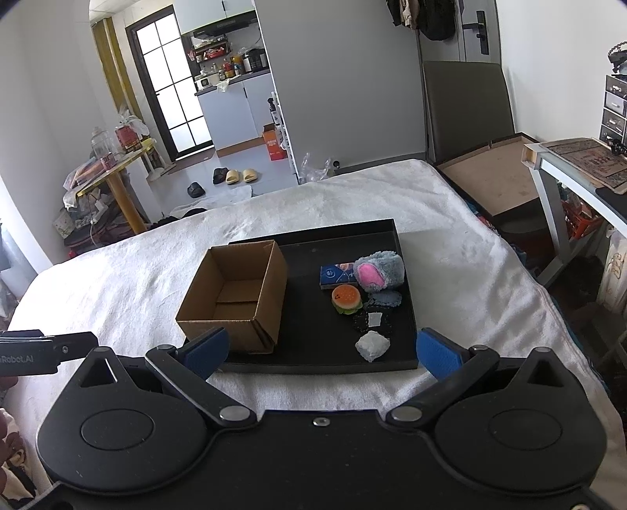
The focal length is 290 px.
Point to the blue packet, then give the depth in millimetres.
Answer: (337,275), 520 mm
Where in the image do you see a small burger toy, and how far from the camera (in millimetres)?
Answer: (346,298), 466 mm
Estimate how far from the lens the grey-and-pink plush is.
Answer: 451 mm.
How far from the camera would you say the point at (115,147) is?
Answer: That's 966 mm.
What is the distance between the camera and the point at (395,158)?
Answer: Looks like 1741 mm.
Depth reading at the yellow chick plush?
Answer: I can't spot any yellow chick plush.
